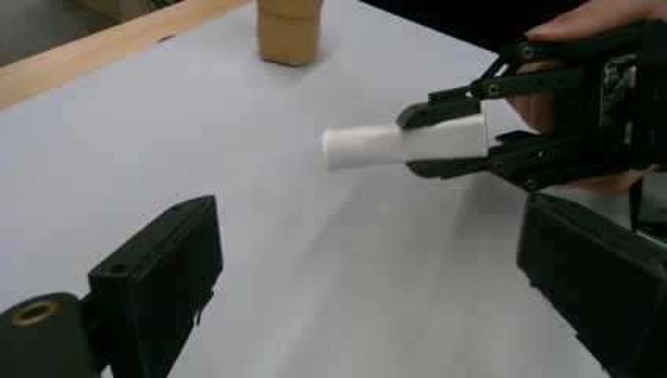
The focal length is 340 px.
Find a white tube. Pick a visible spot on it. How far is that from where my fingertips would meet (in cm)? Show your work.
Where the fingertips would meet: at (364, 208), depth ≈ 11.2 cm
White tube: at (362, 145), depth ≈ 18.5 cm
Ahead = object depth - fingertip depth = 18.5 - 11.2 = 7.3 cm
Right of the fingertips ≈ 0.6 cm
Down from the fingertips ≈ -3.0 cm
Total distance = sqrt(ahead^2 + right^2 + down^2) = sqrt(7.3^2 + 0.6^2 + (-3.0)^2) = 7.9 cm
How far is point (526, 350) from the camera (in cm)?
21.5
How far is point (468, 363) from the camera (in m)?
0.20
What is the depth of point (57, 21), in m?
1.43
